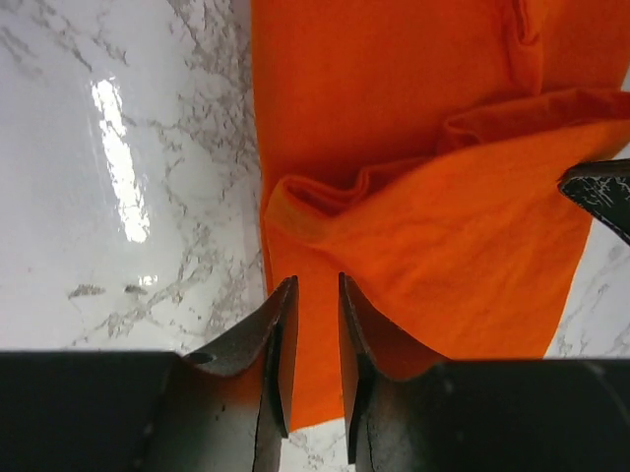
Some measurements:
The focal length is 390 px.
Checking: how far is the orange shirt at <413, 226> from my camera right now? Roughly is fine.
That's 18 centimetres.
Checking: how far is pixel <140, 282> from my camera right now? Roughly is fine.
That's 17 centimetres.
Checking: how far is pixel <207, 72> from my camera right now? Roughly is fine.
That's 14 centimetres.
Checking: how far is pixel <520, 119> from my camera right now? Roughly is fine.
That's 17 centimetres.
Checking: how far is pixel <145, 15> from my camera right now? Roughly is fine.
That's 13 centimetres.
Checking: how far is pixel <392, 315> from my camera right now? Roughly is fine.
That's 20 centimetres.
